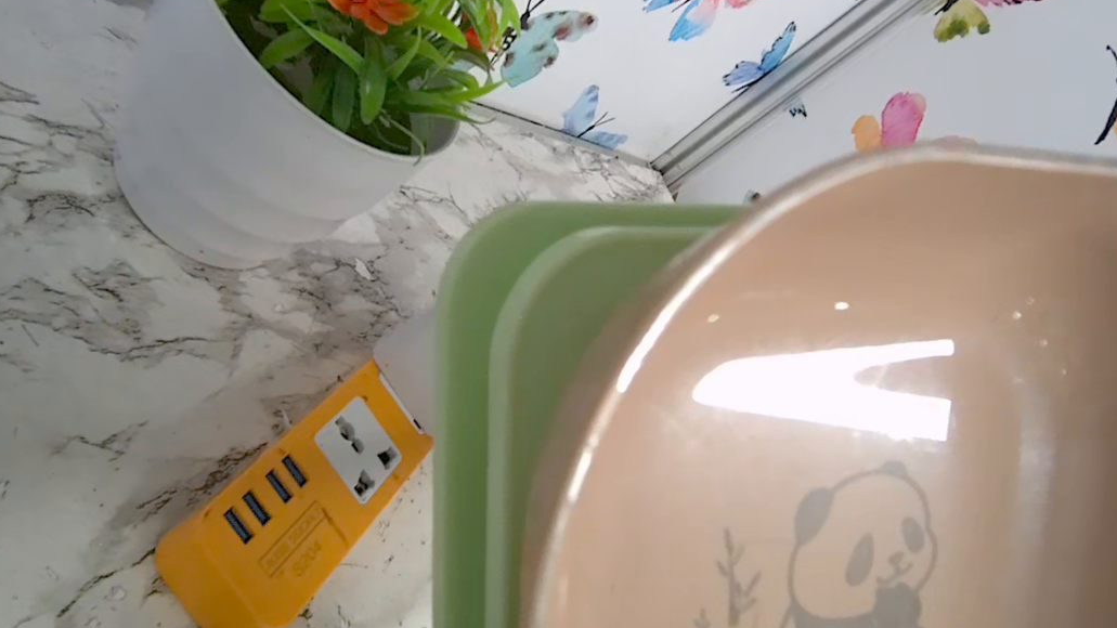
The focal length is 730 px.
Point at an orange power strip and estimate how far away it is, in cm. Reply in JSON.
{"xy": [247, 562], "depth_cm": 25.5}
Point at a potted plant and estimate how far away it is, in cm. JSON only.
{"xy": [319, 56], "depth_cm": 26.3}
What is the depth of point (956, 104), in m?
0.733
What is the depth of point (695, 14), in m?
0.670
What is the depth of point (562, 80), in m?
0.674
